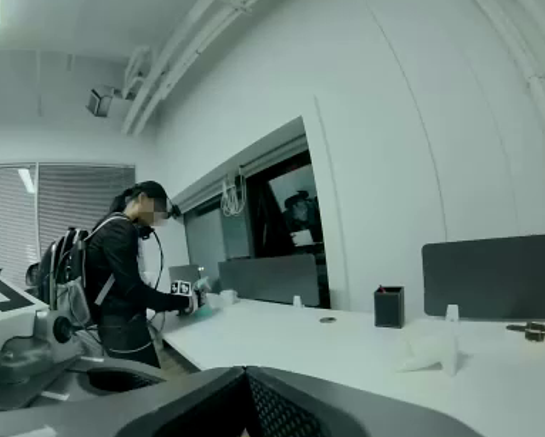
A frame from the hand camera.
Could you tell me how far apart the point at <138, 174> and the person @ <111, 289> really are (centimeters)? 210.1
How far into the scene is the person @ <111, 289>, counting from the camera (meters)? 0.641
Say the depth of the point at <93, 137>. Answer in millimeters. 1993
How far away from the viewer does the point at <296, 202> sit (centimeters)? 152.4
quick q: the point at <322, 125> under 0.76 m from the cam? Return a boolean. False
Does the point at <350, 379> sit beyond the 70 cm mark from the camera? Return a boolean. False
